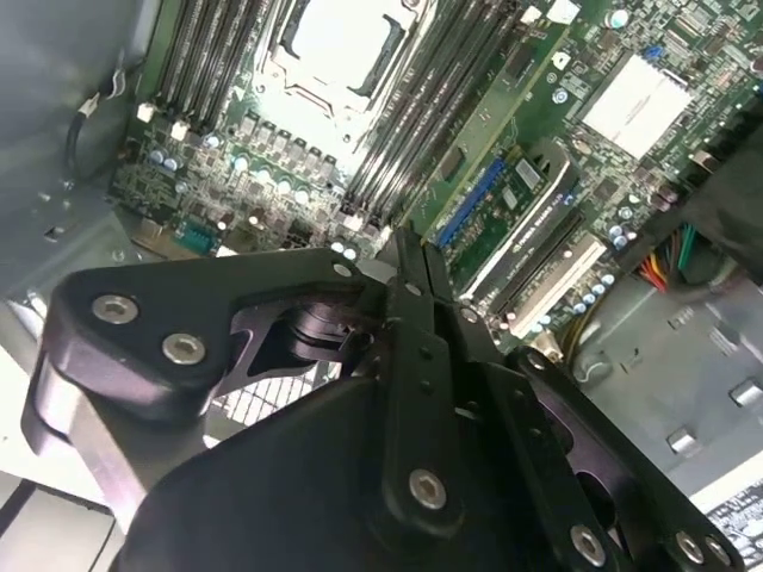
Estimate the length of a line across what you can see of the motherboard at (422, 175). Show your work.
Physical size ≈ 35.6 cm
Opposite edges: (116, 175), (684, 175)
Apparent size = 684 − 116 = 568 px
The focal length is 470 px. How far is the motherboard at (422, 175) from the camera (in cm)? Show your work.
Depth = focal length × physical size / apparent size = 470 × 35.6 / 568 = 29.5 cm
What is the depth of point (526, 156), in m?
0.254
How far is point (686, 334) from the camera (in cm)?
26.2
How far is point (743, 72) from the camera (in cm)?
25.6
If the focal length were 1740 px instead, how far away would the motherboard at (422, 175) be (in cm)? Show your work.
Depth = focal length × physical size / apparent size = 1740 × 35.6 / 568 = 109.1 cm
